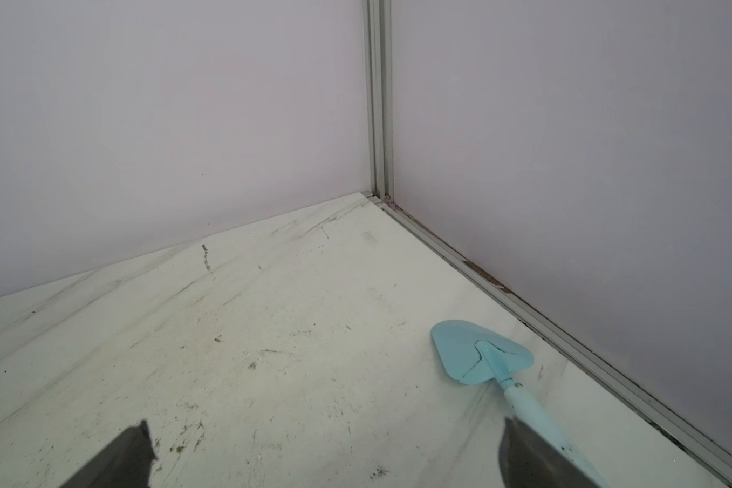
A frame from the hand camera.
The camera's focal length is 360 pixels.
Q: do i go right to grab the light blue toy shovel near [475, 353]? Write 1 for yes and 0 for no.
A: 1
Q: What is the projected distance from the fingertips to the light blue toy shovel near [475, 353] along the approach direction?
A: 166 mm.
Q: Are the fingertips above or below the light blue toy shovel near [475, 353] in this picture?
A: Below.
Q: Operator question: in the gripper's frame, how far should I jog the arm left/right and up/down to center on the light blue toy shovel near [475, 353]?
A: Right: 127 mm, down: 126 mm.
